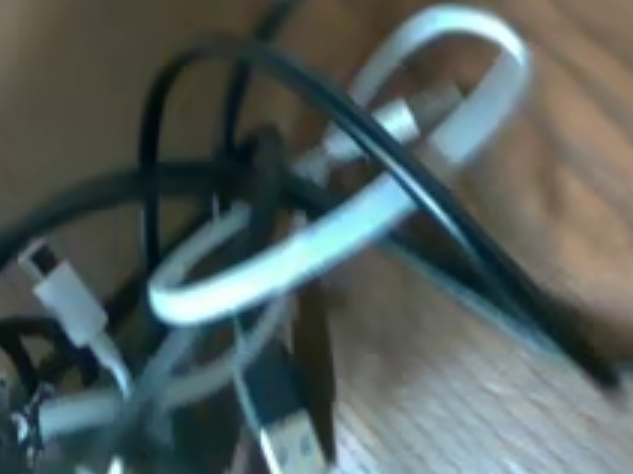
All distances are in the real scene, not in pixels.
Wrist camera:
How far would I have to move to get from pixel (x=214, y=424) to pixel (x=520, y=79) in a straight line? Answer: roughly 0.109 meters
How far would I have to move to get from pixel (x=298, y=4) to pixel (x=562, y=112) in a straight line? Answer: roughly 0.079 meters
How far would I have to move to get from pixel (x=586, y=34) to pixel (x=532, y=28) in a straight line? Answer: roughly 0.013 meters
Depth reading at pixel (x=214, y=424)? Answer: Its depth is about 0.240 meters.
